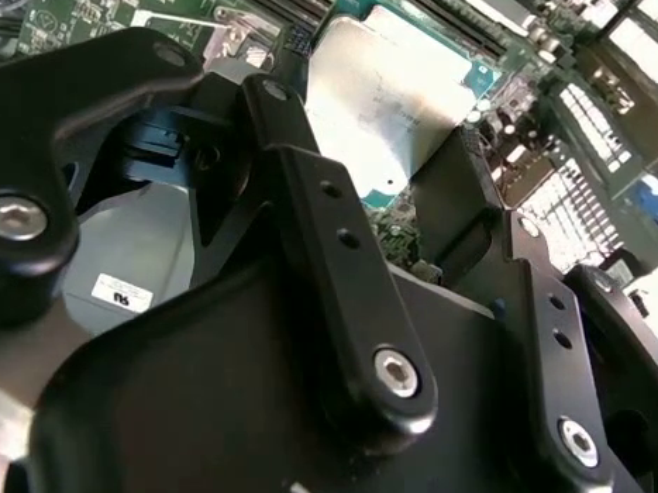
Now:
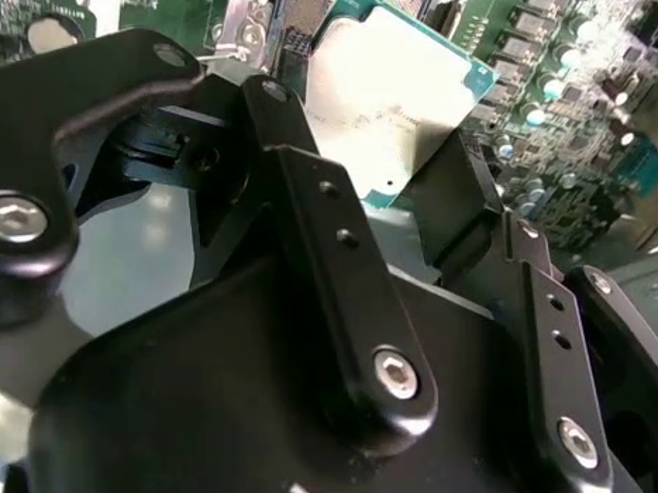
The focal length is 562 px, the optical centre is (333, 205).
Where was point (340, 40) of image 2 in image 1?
moved
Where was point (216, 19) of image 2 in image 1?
hidden
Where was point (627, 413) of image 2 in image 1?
on the gripper
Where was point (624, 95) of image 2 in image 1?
hidden
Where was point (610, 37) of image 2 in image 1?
hidden
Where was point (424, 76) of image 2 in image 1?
moved
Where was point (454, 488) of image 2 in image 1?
on the gripper
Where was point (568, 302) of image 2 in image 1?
on the gripper
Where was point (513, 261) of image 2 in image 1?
on the gripper
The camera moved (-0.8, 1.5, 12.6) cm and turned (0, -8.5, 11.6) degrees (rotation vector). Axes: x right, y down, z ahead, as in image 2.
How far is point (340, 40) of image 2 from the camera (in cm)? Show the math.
Match in image 1: it moved, so can't triangulate
Depth ≈ 13.9 cm
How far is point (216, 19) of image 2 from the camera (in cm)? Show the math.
Match in image 1: hidden, so can't triangulate
Depth ≈ 22.8 cm
